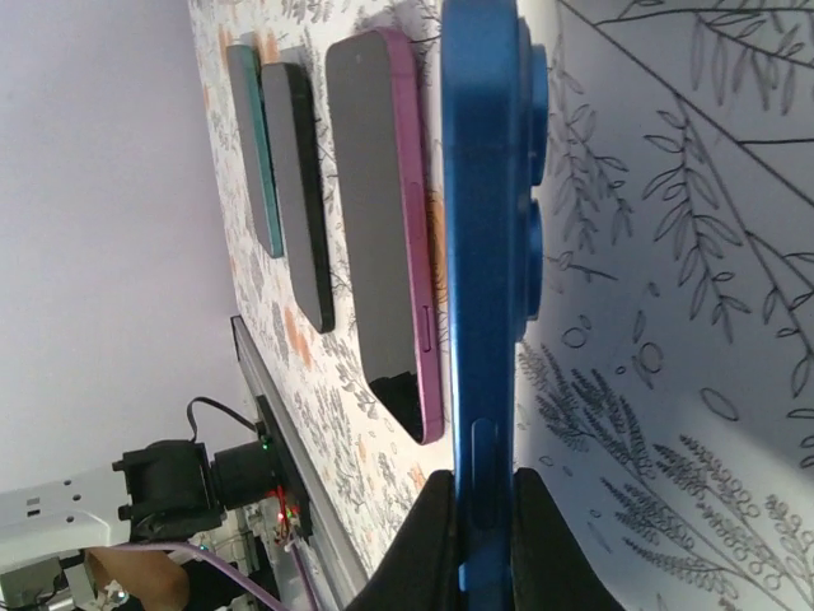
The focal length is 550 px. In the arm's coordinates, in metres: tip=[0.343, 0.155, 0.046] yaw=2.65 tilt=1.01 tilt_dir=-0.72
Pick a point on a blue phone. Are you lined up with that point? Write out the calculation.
Blue phone: at (495, 94)
Where the gripper would land if it went straight down: (649, 445)
Error right in the image ≈ 0.025 m (as if seen from straight overhead; perspective puts the point's pixel left of the landing spot)
Error up in the image ≈ 0.063 m
Image right, in the arm's axes = (cos(yaw), sin(yaw)) = (cos(2.65), sin(2.65)) = (-0.882, 0.472)
Image up, in the arm's axes = (-sin(yaw), cos(yaw)) = (-0.472, -0.882)
Move = error right * image right + error up * image up = 0.025 * (-0.882, 0.472) + 0.063 * (-0.472, -0.882) = (-0.052, -0.044) m
Goal = tip + move = (0.343, 0.155) + (-0.052, -0.044) = (0.291, 0.111) m
Length of the move = sqrt((-0.052)^2 + (-0.044)^2) = 0.068 m
Lined up (within 0.02 m)? 0.068 >= 0.02, so no
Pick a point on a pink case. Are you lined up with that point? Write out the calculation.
Pink case: at (401, 57)
Where the gripper would land if it went straight down: (649, 445)
Error right in the image ≈ -0.091 m
Error up in the image ≈ 0.090 m
Image right, in the arm's axes = (cos(yaw), sin(yaw)) = (cos(2.65), sin(2.65)) = (-0.882, 0.472)
Image up, in the arm's axes = (-sin(yaw), cos(yaw)) = (-0.472, -0.882)
Move = error right * image right + error up * image up = -0.091 * (-0.882, 0.472) + 0.090 * (-0.472, -0.882) = (0.038, -0.122) m
Goal = tip + move = (0.343, 0.155) + (0.038, -0.122) = (0.381, 0.033) m
Length of the move = sqrt(0.038^2 + (-0.122)^2) = 0.128 m
Lined up (within 0.02 m)? 0.128 >= 0.02, so no
